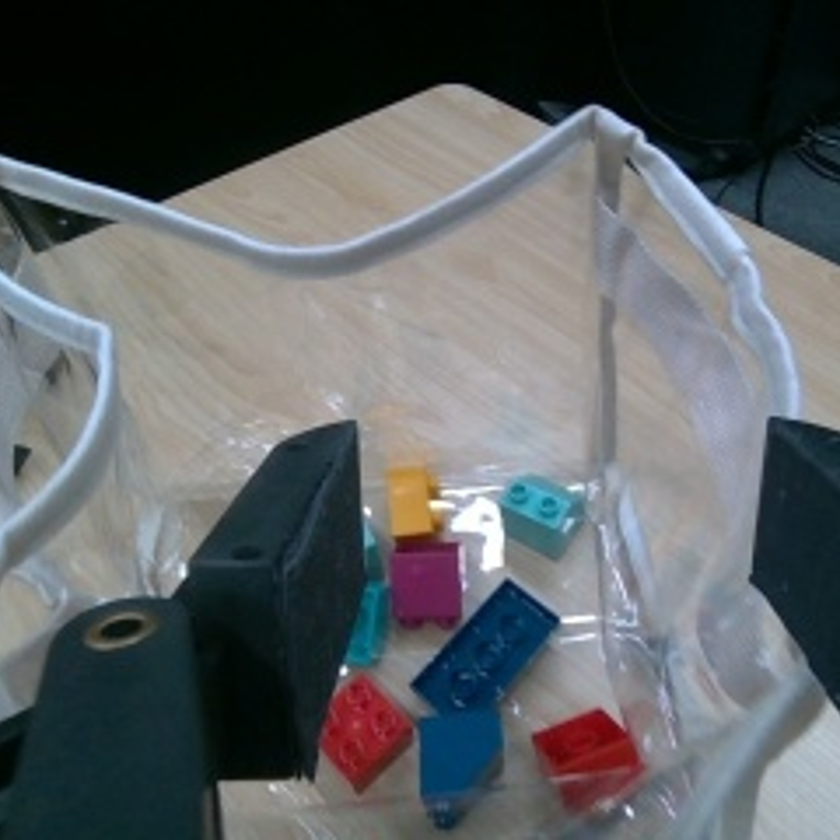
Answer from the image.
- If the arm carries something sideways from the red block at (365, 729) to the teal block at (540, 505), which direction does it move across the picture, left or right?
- right
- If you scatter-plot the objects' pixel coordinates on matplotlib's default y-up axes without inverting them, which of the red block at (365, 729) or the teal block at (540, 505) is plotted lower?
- the teal block
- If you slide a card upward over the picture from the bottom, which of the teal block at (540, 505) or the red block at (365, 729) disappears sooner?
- the red block
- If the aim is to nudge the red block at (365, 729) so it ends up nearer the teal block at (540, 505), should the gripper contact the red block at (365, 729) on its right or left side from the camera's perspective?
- left
